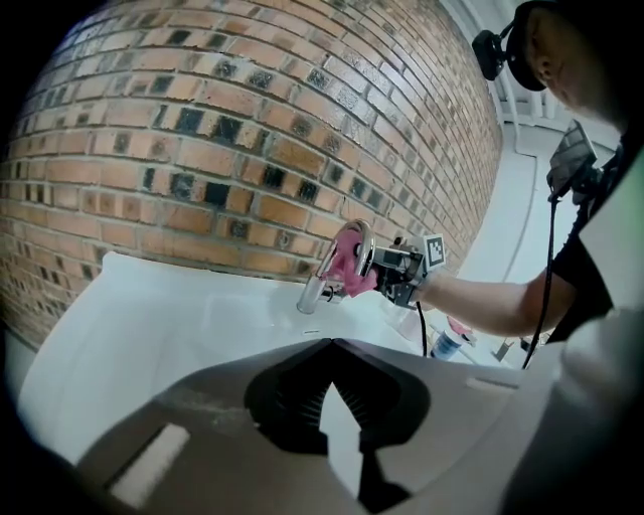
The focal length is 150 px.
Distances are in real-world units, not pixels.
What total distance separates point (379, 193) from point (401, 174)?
0.350 ft

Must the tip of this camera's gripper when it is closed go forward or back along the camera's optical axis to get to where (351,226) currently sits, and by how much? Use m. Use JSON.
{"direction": "forward", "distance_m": 0.153}

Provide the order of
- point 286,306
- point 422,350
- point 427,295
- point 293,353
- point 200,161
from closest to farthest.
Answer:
point 293,353 < point 200,161 < point 427,295 < point 286,306 < point 422,350

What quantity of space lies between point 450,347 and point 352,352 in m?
0.498

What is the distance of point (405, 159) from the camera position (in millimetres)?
379

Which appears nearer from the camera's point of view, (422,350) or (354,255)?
(354,255)

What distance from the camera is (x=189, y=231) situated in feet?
0.813

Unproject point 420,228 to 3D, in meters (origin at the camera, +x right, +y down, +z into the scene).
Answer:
(0.383, -0.126, 0.552)

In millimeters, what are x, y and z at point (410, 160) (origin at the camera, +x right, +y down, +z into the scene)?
(263, -310, 387)

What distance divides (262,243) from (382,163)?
0.377 m

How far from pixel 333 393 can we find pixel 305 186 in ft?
1.439

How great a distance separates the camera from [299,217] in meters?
0.340

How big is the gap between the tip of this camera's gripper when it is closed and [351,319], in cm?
36.3

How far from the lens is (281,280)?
39.4 cm

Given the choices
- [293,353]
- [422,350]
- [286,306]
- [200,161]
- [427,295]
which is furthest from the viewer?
[422,350]

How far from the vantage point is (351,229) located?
0.260 metres

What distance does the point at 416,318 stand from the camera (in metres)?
0.432

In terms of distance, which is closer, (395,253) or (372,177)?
(395,253)

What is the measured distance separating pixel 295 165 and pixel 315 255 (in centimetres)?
22.6

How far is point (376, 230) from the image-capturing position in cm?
45.8

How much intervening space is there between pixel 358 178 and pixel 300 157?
0.156 meters

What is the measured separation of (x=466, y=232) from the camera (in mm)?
814

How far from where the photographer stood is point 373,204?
0.409 m

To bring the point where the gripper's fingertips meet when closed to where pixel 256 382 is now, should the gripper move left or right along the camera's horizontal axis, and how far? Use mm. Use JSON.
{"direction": "left", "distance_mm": 38}

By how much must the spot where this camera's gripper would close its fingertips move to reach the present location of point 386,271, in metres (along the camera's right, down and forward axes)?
(0.114, -0.031, 0.179)

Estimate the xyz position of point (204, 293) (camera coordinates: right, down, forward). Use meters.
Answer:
(-0.262, 0.073, 0.276)

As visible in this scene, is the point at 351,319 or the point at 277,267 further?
the point at 351,319
